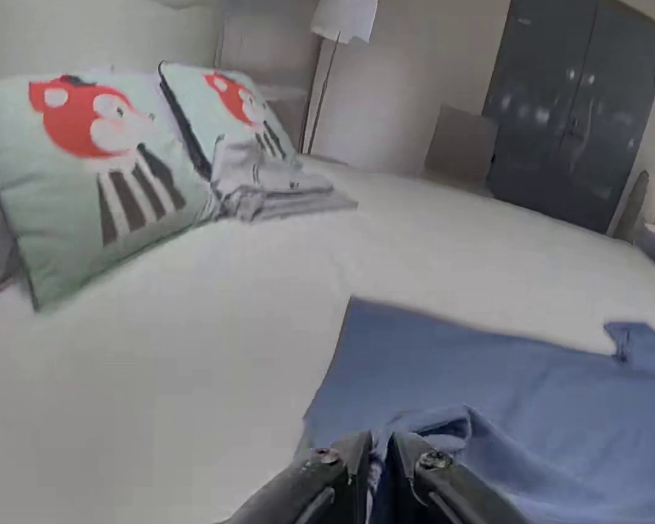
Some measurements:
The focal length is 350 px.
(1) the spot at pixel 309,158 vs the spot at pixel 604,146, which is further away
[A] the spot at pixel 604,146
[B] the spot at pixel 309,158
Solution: A
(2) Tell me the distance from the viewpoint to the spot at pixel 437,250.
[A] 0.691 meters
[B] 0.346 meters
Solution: A
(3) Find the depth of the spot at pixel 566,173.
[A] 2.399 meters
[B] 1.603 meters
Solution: A
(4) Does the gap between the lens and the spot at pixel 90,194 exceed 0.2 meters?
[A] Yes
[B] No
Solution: A
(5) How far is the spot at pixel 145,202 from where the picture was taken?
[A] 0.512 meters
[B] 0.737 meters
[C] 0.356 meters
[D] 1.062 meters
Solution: A
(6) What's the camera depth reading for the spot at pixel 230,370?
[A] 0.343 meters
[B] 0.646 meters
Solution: A
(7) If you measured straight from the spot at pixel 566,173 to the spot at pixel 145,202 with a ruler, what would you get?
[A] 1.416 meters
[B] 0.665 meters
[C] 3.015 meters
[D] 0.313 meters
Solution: C
